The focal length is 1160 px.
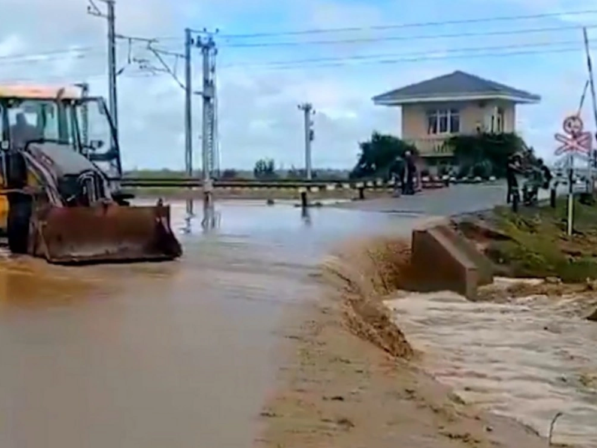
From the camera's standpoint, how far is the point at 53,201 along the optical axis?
1778cm

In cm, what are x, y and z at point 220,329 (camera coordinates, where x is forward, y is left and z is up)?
(1114, 75, -101)

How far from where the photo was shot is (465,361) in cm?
1353

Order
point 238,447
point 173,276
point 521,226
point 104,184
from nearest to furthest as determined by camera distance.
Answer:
point 238,447 → point 173,276 → point 104,184 → point 521,226

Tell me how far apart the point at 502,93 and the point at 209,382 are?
2513 inches

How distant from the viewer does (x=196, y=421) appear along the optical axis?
7.62 m

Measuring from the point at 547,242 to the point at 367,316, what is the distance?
1427cm

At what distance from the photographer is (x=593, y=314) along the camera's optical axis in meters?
17.5

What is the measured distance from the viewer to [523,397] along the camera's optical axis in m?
11.4

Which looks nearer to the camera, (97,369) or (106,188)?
(97,369)

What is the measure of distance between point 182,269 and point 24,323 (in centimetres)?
500

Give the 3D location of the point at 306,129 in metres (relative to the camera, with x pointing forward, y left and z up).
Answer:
(70.83, -0.51, 5.78)

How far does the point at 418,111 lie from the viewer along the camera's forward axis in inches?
2823

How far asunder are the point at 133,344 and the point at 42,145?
10.1 metres

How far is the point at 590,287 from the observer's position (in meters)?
21.1

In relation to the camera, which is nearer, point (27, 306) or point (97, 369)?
point (97, 369)

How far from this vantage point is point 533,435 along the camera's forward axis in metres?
9.33

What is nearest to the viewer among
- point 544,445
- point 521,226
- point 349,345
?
point 544,445

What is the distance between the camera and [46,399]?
26.5ft

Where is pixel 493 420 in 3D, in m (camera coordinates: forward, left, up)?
(9.65, -1.61, -1.63)

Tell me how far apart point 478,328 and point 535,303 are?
10.7 feet

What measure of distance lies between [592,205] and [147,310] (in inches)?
1185

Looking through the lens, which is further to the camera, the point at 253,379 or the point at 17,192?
the point at 17,192
